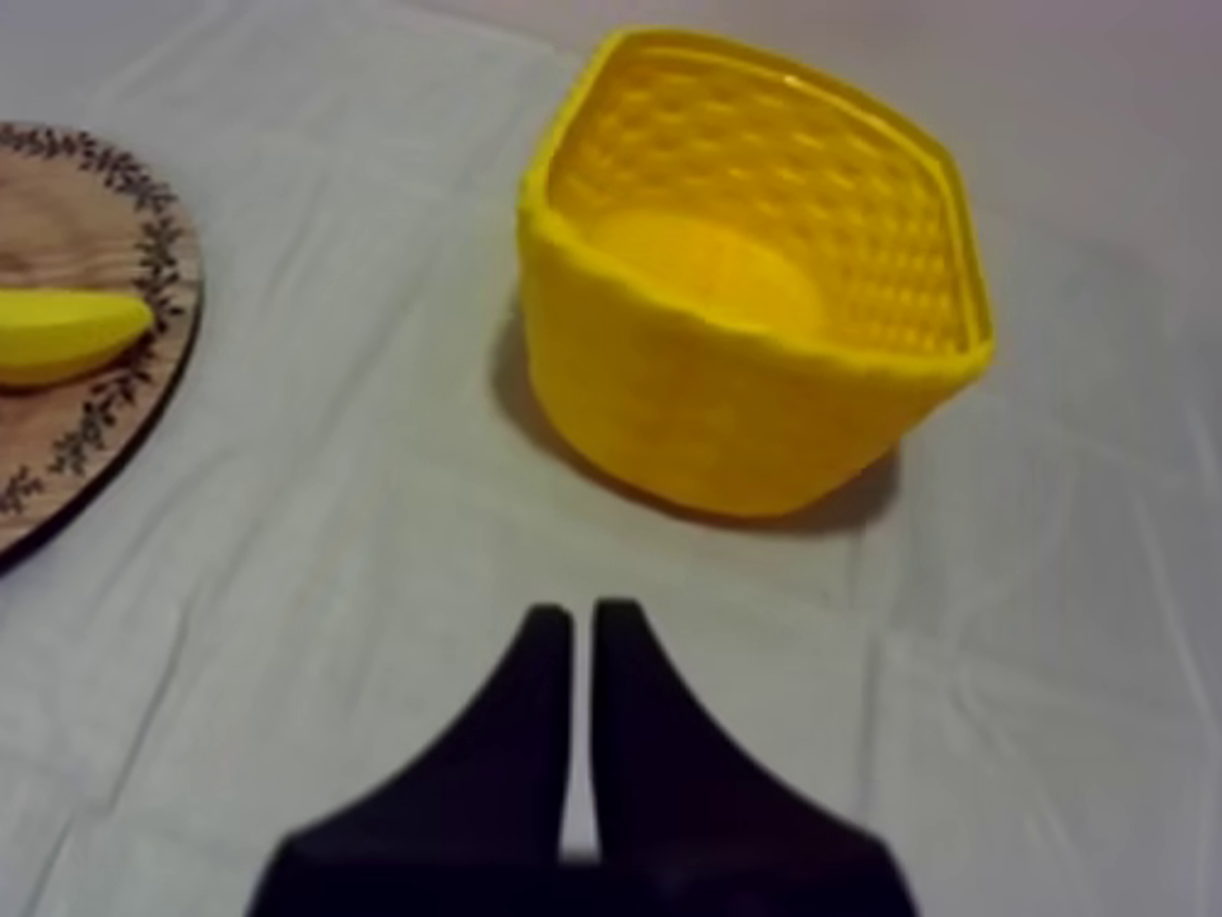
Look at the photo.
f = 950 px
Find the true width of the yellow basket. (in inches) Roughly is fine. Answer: about 6 inches
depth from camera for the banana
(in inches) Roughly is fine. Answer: about 12 inches
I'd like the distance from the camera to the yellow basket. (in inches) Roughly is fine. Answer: about 19 inches
